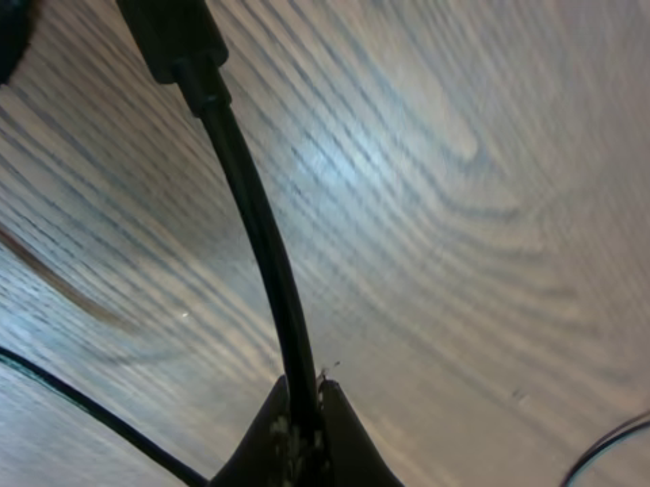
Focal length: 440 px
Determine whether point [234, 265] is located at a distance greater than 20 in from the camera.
No
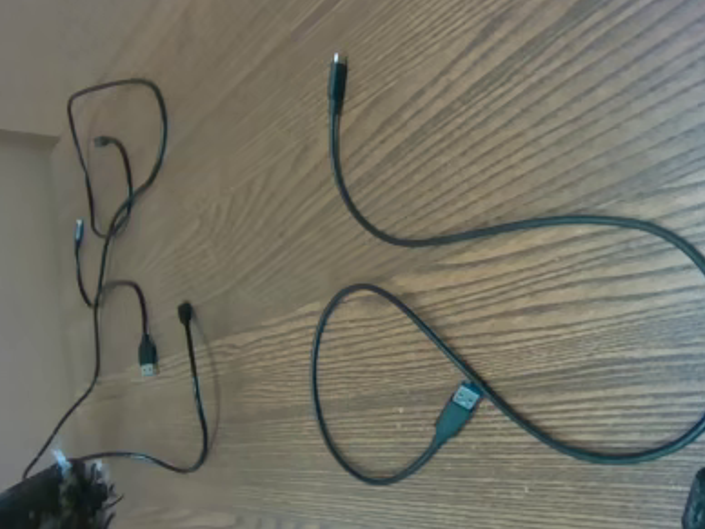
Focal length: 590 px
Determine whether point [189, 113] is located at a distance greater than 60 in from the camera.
No
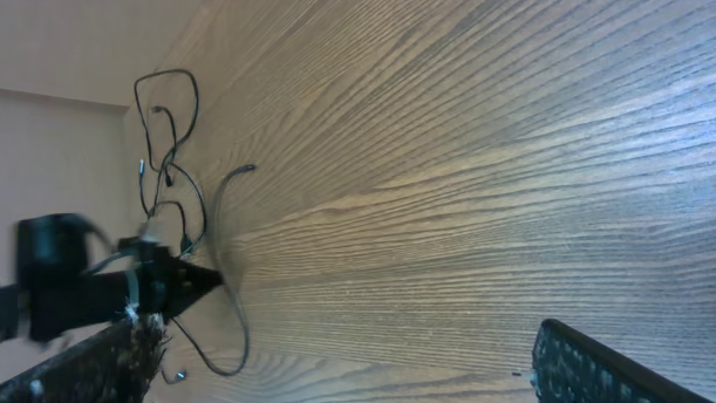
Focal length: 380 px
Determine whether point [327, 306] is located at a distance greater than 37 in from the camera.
No
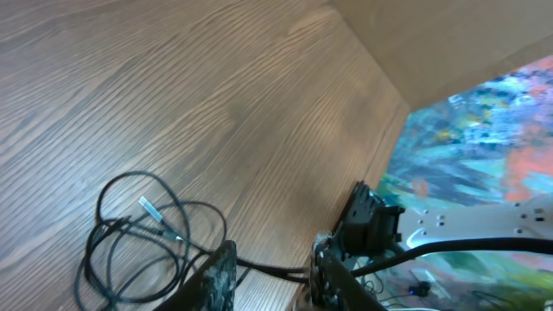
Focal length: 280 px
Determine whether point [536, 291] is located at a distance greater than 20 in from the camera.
Yes
